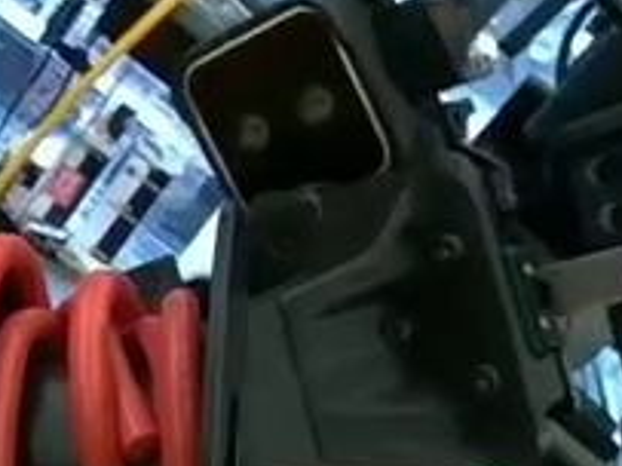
How far off is the spool @ <32, 424> from whoever took this picture, in m? Answer in a sentence.
The depth is 0.110 m.
depth check: point <304, 38> vs point <194, 372>, which is farther
Tell me briefly.
Point <304, 38>, by depth.
How far is point <384, 118> from me, looking through this camera, in m? Answer in a sentence.
The camera is 0.230 m from point <384, 118>.
What is the depth value of point <90, 200>, in m? Answer in a sentence.
The depth is 3.070 m.
Would you say point <249, 108> lies more than 0.1 m from where the camera is?
yep
distance from camera to point <372, 255>, in m? Answer in a sentence.
Its depth is about 0.188 m.
Depth estimate for point <372, 133>, please. Report lengths in m. Answer in a sentence.
It's 0.232 m away.
